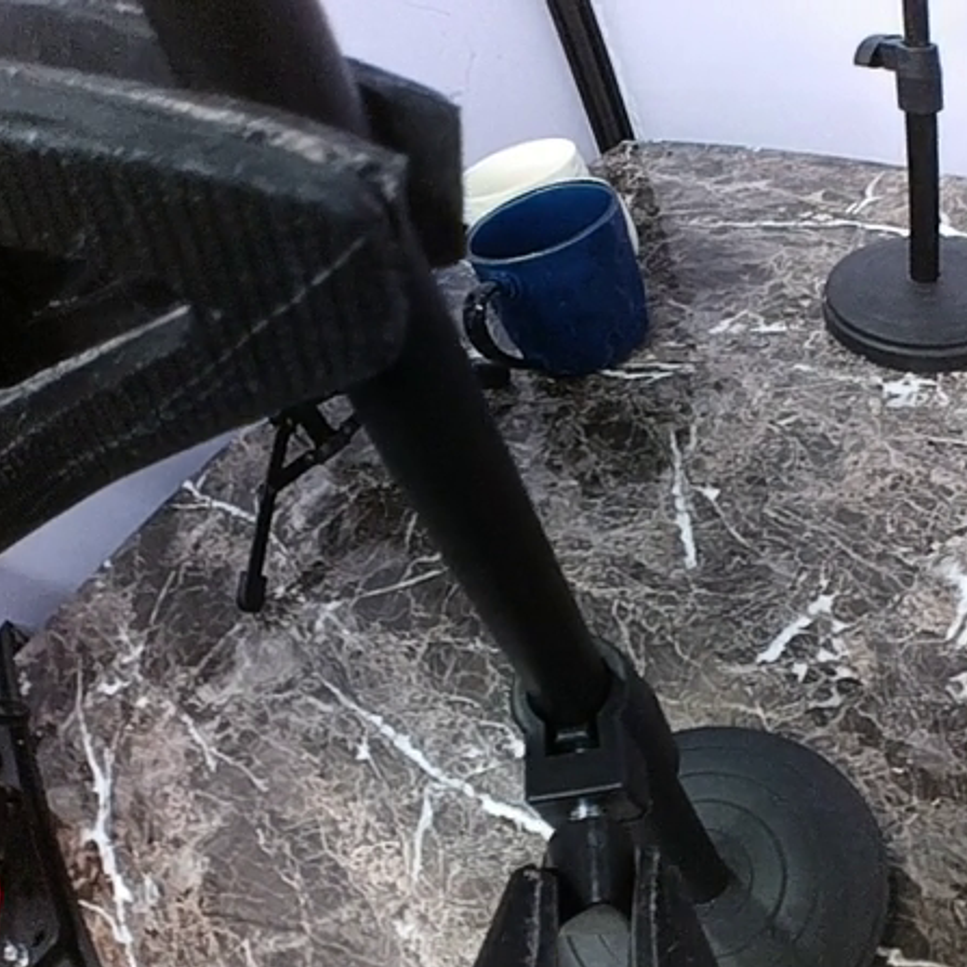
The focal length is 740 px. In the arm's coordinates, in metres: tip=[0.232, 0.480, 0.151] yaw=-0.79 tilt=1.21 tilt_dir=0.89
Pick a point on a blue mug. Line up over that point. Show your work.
Blue mug: pixel (554, 260)
Spot straight below the gripper: (592, 897)
Offset right in the image ≈ -0.035 m
Offset up in the image ≈ 0.310 m
Image right, in the arm's axes = (cos(yaw), sin(yaw)) = (cos(-0.79), sin(-0.79)) = (0.704, -0.710)
Image up, in the arm's axes = (-sin(yaw), cos(yaw)) = (0.710, 0.704)
Move = offset right × image right + offset up × image up = -0.035 × (0.704, -0.710) + 0.310 × (0.710, 0.704) = (0.195, 0.243) m
Target = tip + move = (0.232, 0.480) + (0.195, 0.243) = (0.427, 0.723) m
Length of the move = √(0.195² + 0.243²) = 0.312 m
Already lined up (within 0.02 m)? 0.312 ≥ 0.02, so no
